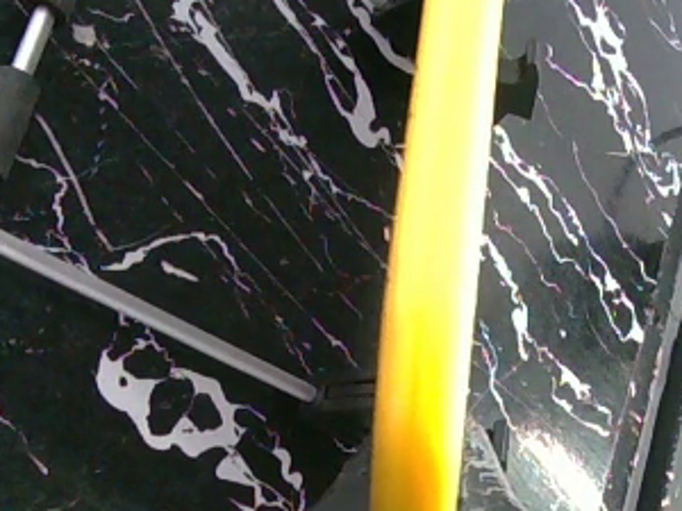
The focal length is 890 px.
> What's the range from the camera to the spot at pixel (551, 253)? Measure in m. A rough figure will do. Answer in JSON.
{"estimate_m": 0.37}
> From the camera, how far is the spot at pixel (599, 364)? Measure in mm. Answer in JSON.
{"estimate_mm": 377}
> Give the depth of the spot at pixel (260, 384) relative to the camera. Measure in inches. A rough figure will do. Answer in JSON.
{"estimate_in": 10}
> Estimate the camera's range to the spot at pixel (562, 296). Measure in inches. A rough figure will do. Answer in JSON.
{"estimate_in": 15}
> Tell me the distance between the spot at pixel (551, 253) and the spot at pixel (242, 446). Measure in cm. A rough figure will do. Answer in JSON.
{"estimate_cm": 18}
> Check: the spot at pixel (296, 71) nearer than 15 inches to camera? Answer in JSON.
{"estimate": true}
